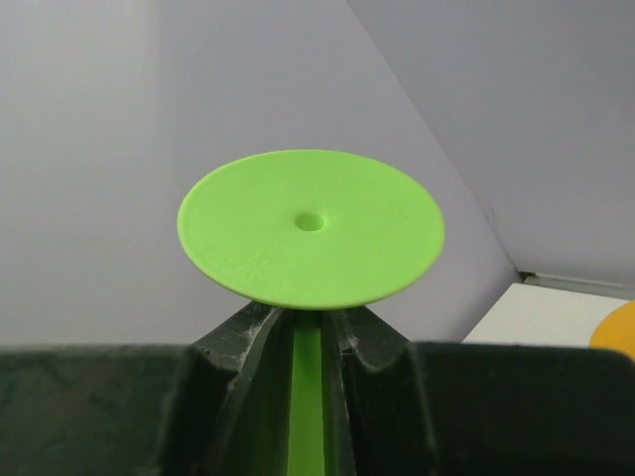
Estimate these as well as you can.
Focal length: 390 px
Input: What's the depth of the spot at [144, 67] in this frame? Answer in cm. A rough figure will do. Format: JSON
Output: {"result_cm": 57}
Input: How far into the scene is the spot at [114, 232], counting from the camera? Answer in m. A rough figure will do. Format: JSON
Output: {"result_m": 0.57}
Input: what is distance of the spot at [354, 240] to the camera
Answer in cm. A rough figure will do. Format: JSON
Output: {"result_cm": 11}
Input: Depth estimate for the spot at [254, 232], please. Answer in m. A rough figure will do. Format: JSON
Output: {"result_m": 0.11}
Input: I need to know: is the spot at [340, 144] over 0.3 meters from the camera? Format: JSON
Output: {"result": true}
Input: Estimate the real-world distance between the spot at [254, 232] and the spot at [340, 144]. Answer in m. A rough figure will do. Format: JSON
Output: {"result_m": 0.61}
